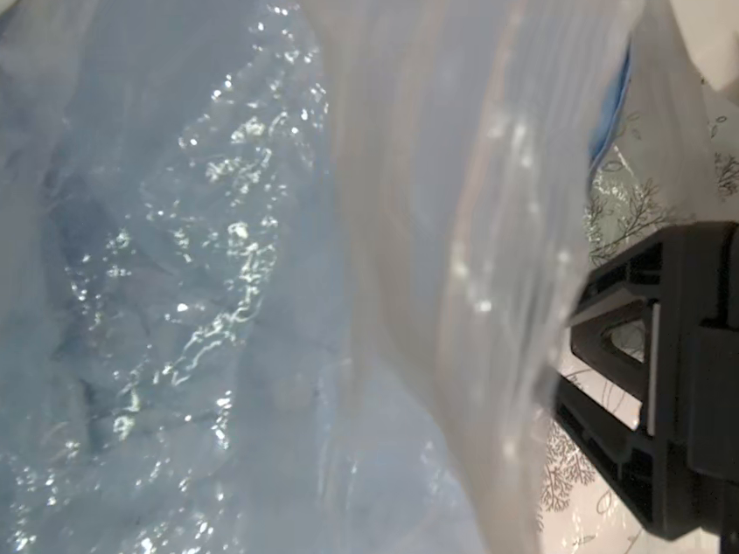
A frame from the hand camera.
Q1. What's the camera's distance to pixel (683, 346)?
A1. That's 0.110 meters.

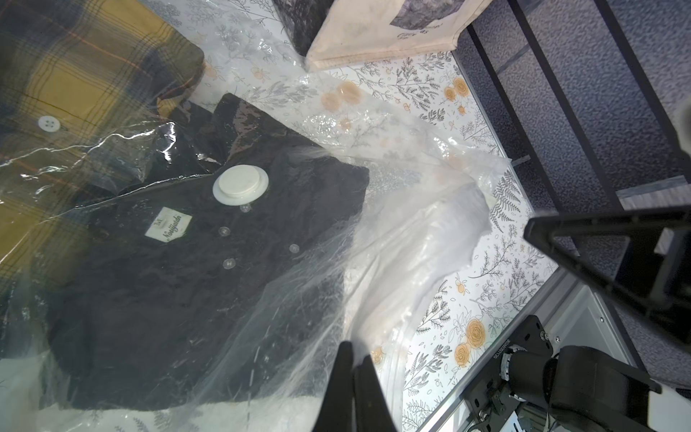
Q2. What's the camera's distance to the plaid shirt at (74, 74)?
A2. That's 0.213 meters.

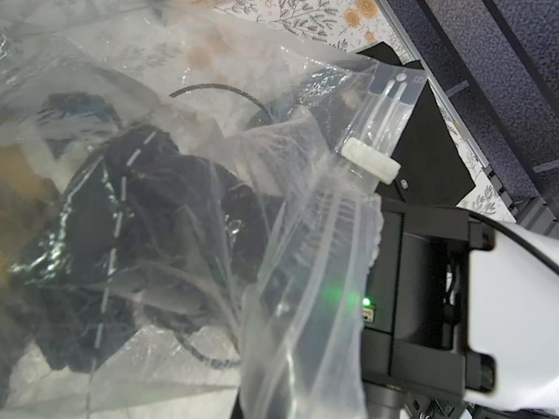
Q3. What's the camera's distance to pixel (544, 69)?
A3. That's 0.539 meters.

